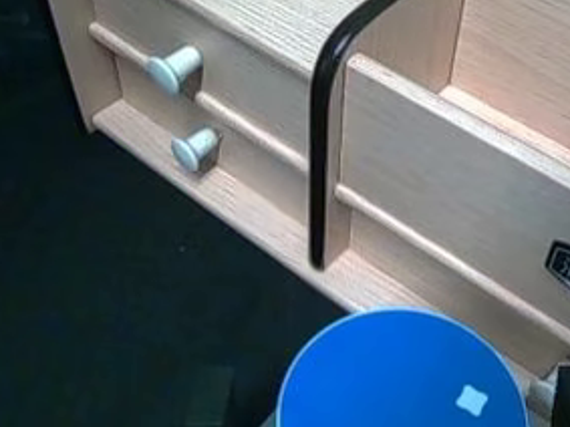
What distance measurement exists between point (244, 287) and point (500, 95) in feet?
0.329

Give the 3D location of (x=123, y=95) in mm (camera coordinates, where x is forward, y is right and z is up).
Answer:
(301, -60, 45)

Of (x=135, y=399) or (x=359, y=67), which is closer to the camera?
(x=359, y=67)

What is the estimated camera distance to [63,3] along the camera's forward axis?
25.9 cm

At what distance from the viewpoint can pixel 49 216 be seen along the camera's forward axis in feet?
0.911

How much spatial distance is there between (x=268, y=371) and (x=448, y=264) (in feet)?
0.211

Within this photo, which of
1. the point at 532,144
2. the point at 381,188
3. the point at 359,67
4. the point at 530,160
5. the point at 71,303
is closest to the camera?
the point at 530,160

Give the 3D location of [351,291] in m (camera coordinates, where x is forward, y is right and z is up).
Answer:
(0.250, 0.021, -0.024)

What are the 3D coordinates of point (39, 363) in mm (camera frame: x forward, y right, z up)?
(243, -71, -43)

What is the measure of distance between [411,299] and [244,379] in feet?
0.182

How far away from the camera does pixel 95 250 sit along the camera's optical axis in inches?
10.55

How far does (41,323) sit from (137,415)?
1.76 inches

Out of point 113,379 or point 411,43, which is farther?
point 113,379

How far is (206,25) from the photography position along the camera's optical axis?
223 millimetres

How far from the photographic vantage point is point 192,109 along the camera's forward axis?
0.873 ft

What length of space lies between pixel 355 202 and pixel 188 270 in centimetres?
6.7

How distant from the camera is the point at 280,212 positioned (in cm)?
26.7

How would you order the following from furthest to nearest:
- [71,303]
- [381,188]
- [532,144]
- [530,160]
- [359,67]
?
[71,303] > [532,144] > [381,188] > [359,67] > [530,160]

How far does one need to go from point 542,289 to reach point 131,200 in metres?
0.148

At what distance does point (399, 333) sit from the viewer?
0.602 ft

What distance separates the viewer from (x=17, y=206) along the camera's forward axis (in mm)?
281

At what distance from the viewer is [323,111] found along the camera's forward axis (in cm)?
19.9

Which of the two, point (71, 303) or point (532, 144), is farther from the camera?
point (71, 303)
